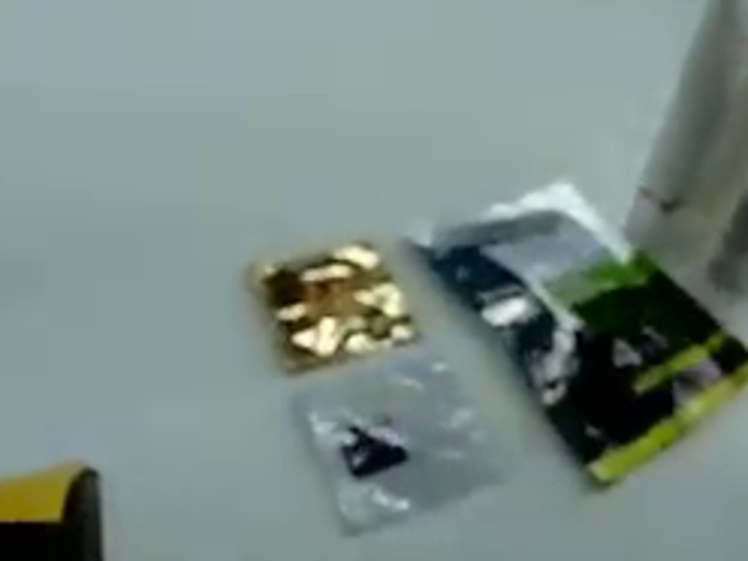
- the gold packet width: 6 centimetres
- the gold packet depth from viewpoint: 28 centimetres
